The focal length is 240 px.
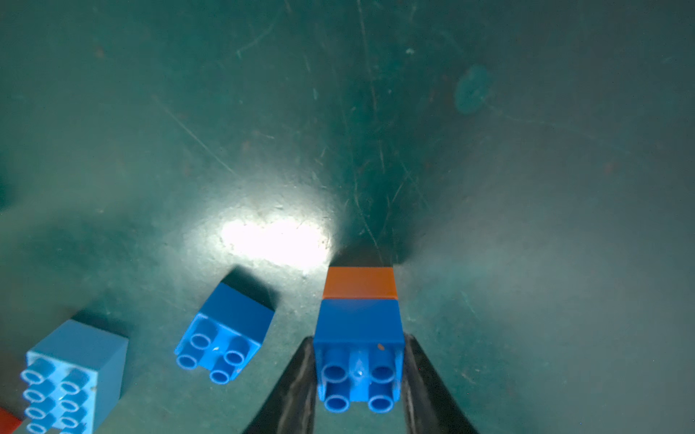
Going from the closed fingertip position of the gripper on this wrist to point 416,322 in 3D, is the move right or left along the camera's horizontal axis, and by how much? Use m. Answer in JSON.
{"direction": "right", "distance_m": 0.034}

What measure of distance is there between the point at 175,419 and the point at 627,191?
297 millimetres

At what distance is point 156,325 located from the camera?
14.1 cm

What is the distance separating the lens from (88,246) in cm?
12.1

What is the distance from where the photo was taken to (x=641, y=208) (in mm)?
105

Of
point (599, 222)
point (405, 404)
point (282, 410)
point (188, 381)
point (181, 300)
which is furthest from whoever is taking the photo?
point (188, 381)

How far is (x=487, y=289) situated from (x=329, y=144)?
0.338ft

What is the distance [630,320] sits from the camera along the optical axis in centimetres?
13.0

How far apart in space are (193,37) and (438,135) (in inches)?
3.74

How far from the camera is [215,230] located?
11.5 centimetres

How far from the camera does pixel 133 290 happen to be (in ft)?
0.430

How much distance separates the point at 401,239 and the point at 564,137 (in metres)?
0.074

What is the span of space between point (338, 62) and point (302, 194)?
0.163 feet

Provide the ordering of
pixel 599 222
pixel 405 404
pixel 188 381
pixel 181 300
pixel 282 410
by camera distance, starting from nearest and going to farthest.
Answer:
1. pixel 282 410
2. pixel 405 404
3. pixel 599 222
4. pixel 181 300
5. pixel 188 381

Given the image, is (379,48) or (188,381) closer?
(379,48)

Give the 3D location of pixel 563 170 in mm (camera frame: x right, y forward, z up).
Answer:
(87, 100, 16)

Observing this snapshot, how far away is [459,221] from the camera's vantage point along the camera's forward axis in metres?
0.110

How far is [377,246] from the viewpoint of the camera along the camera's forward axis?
0.116 metres

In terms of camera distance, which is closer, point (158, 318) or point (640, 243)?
point (640, 243)

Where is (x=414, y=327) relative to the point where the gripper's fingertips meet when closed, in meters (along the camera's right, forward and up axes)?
(0.034, 0.040, -0.009)

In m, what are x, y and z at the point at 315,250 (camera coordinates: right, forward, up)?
(-0.018, 0.118, -0.017)

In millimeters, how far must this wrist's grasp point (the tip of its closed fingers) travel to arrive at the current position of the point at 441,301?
57

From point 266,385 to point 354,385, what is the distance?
10.1cm

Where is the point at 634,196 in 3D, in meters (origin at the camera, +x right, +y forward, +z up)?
(0.120, 0.104, 0.007)

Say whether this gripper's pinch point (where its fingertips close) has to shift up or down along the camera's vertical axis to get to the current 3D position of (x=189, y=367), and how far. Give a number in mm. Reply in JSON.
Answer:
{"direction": "down", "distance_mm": 18}

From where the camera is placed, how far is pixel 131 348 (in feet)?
0.489

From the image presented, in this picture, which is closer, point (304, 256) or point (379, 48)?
point (379, 48)
